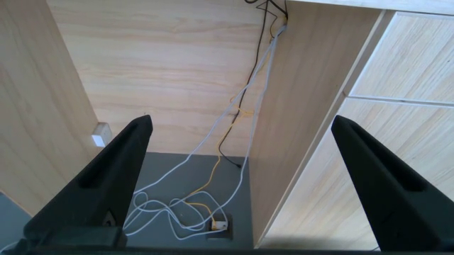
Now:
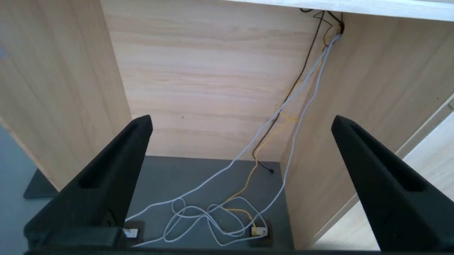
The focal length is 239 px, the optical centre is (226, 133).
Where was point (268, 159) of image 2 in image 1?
[236, 155]
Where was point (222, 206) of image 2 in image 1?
[184, 200]
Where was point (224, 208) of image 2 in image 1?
[186, 202]
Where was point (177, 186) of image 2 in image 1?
[142, 180]
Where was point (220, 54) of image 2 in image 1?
[171, 46]
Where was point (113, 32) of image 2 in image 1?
[61, 24]
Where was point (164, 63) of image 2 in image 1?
[117, 56]
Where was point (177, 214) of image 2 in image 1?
[138, 208]
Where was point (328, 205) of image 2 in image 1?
[273, 198]
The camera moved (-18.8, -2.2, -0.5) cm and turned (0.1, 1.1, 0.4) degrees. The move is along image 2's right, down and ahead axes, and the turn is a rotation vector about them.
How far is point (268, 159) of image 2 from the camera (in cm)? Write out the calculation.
Same point in image 1: (236, 155)
Lens distortion: small
Corrected for the turn = (236, 155) rotated by (-0.1, -1.1, -0.4) degrees = (232, 155)
Parallax in x = 232 - 268 = -36 px
Pixels from centre = 232 - 226 = 6 px
Depth = (focal length * move right - pixels from centre * move ahead) / parallax = (239 * (-18.8) - 6 * (-0.5)) / (-36) = (-4493.2 - (-3)) / (-36) = -4490.2 / (-36) = 124.7 cm
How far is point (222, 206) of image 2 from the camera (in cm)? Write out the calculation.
Same point in image 1: (184, 200)
Lens distortion: small
Corrected for the turn = (184, 200) rotated by (-0.1, -1.1, -0.4) degrees = (180, 201)
Parallax in x = 180 - 222 = -42 px
Pixels from centre = 180 - 226 = -46 px
Depth = (focal length * move right - pixels from centre * move ahead) / parallax = (239 * (-18.8) - (-46) * (-0.5)) / (-42) = (-4493.2 - 23) / (-42) = -4516.2 / (-42) = 107.5 cm
